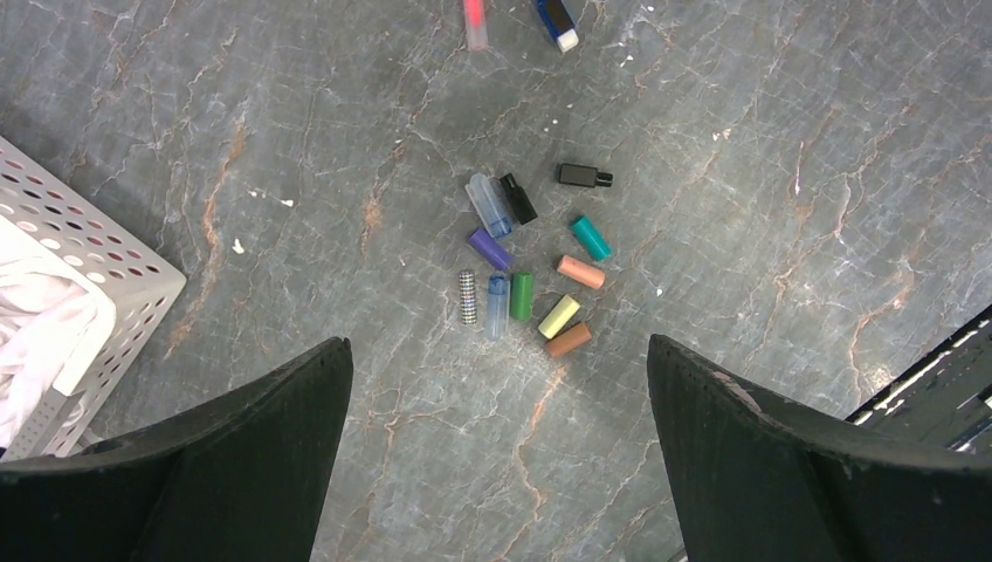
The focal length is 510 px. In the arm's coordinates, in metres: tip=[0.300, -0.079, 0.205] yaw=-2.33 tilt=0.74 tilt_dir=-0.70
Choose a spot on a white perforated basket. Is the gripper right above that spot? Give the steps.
White perforated basket: pixel (88, 251)
Spot straight below the gripper: (516, 269)
Offset right in the picture ≈ -0.249 m
Offset up in the picture ≈ 0.020 m
Picture right, in the arm's axes = (cos(yaw), sin(yaw)) = (cos(-2.33), sin(-2.33)) = (-0.688, -0.725)
Picture up, in the arm's axes = (-sin(yaw), cos(yaw)) = (0.725, -0.688)
Move = offset right × picture right + offset up × picture up = -0.249 × (-0.688, -0.725) + 0.020 × (0.725, -0.688) = (0.186, 0.167) m
New position = tip + move = (0.300, -0.079) + (0.186, 0.167) = (0.486, 0.088) m
Length of the move = √(0.186² + 0.167²) = 0.250 m
Lined up (within 0.02 m)? 0.250 ≥ 0.02, so no
